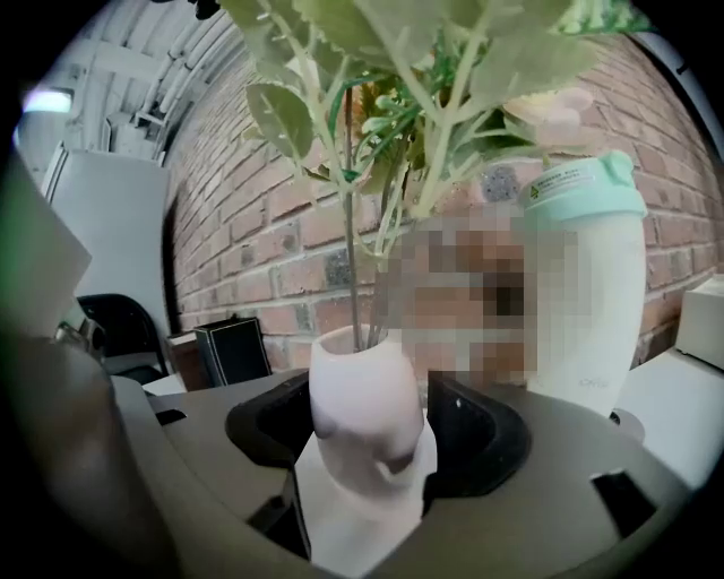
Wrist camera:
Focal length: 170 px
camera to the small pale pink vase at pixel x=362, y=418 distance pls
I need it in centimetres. 6 centimetres or so.
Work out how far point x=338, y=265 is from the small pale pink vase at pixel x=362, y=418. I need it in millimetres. 166 millimetres
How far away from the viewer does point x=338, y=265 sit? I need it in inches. Approximately 8 inches.
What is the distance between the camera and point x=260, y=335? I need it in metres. Estimated at 0.26 metres.
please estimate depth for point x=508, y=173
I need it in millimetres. Approximately 124 millimetres.
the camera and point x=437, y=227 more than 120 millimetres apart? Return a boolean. true
